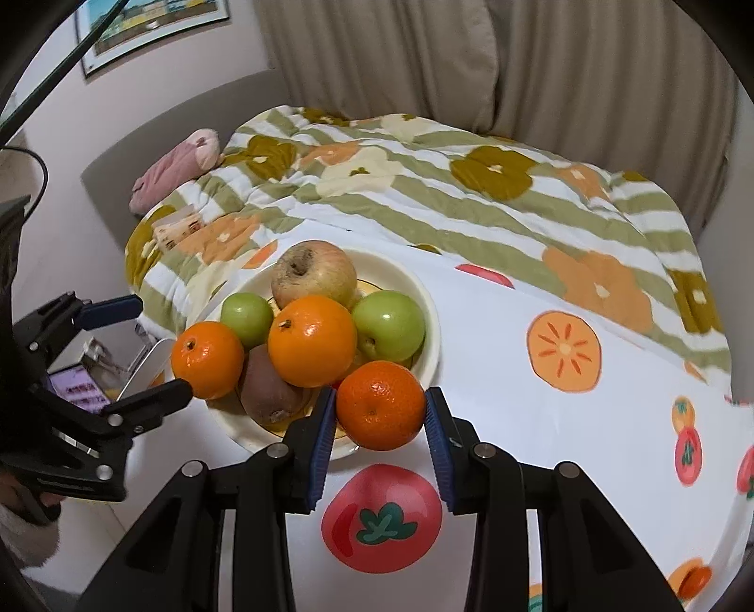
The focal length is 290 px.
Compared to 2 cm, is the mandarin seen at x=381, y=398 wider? yes
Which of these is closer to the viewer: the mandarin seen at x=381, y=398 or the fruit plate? the mandarin
